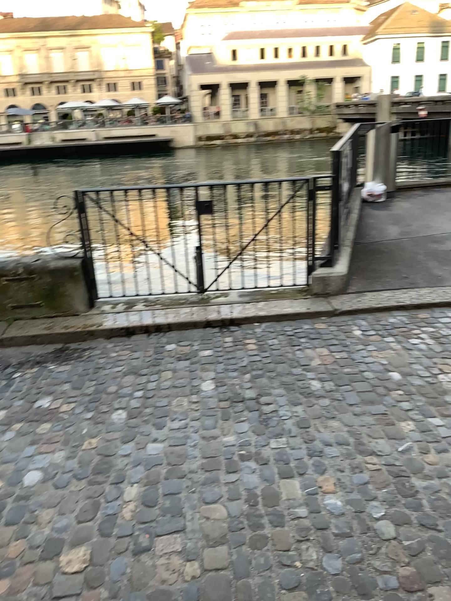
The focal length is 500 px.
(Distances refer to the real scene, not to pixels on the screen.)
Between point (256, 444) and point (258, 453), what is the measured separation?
0.08 m

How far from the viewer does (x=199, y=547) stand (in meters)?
1.87

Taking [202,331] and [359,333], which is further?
[202,331]

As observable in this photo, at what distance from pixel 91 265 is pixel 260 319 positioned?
5.23 ft

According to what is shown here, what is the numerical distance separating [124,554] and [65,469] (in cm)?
67

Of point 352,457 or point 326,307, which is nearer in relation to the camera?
point 352,457

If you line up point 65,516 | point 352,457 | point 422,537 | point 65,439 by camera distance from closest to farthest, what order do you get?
point 422,537 < point 65,516 < point 352,457 < point 65,439

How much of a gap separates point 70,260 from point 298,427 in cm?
262

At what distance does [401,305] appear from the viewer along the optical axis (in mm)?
4133

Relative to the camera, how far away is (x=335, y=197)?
451 cm

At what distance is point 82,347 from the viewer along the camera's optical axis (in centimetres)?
389

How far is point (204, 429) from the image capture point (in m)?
2.63

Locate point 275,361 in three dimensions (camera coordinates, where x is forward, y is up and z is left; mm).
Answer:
(3381, -423, -326)

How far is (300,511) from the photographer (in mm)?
2004

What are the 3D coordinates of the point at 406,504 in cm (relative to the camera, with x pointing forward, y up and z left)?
(201, -82, -72)

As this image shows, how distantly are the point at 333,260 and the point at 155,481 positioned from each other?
297 centimetres

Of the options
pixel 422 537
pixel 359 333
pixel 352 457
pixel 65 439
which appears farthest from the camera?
pixel 359 333

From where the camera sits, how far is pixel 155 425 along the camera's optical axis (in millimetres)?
2717

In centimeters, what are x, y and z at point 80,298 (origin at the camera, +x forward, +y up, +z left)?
(434, 0, 127)

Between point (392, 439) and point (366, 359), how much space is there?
0.91m

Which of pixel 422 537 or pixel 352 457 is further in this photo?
pixel 352 457

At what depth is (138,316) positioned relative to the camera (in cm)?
423

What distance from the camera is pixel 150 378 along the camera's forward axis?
10.7 ft
